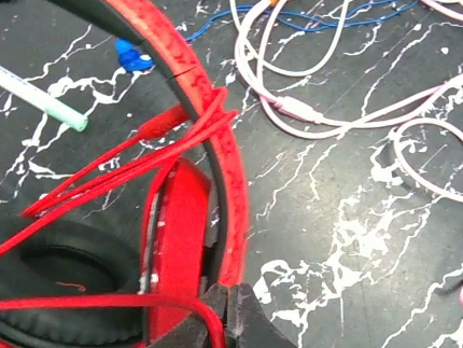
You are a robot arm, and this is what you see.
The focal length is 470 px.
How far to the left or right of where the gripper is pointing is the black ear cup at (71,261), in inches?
Left 3.2 inches.

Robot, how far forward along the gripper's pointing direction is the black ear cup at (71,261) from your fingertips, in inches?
2.3 inches.

